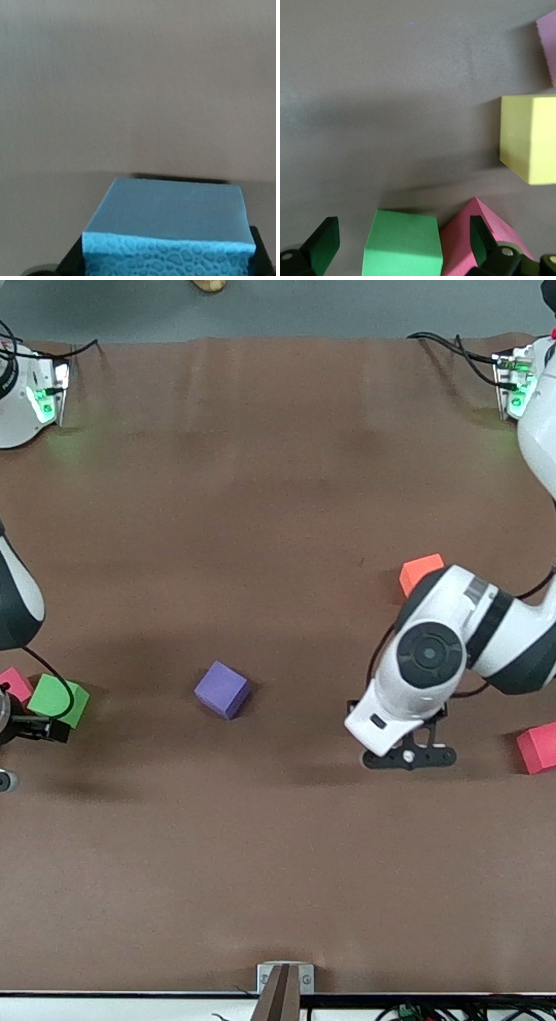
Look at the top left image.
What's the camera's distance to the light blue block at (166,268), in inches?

5.1 in.

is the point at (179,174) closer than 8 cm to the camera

Nope.

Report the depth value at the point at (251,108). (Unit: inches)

7.0 in.

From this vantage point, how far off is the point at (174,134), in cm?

18.9 cm.

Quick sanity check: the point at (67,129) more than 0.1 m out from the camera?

Yep.

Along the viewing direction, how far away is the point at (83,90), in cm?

19.2 cm.

